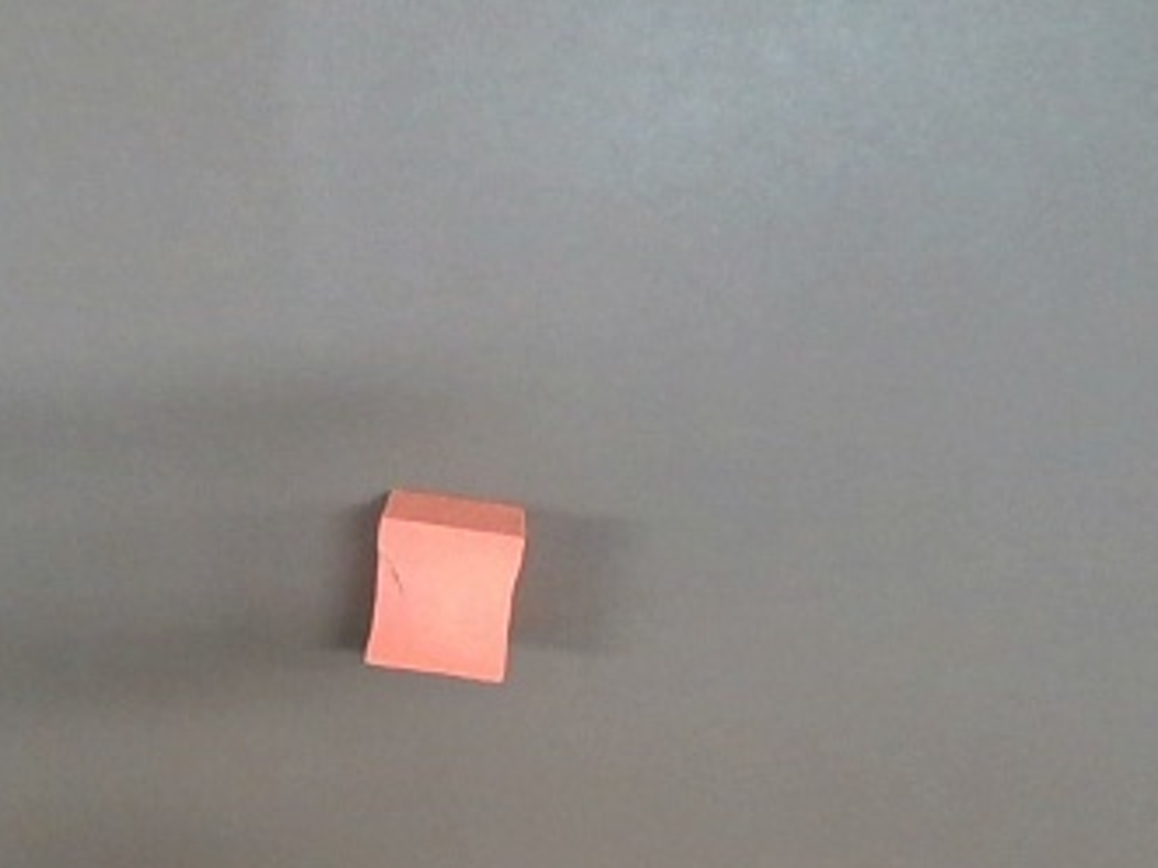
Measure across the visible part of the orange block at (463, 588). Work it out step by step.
Real size ≈ 5.3 cm
Edges: (379, 577), (511, 595)
Size in pixels = √((511 - 379)² + (595 - 577)²) = 133 px
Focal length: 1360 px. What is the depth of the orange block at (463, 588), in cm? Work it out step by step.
Depth = focal length · real size / size in pixels = 1360 · 5.3 / 133 = 54.2 cm
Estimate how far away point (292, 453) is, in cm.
59.7
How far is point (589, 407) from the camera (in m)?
0.587
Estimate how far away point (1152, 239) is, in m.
0.562
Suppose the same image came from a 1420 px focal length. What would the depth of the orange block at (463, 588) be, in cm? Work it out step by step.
Depth = focal length · real size / size in pixels = 1420 · 5.3 / 133 = 56.6 cm
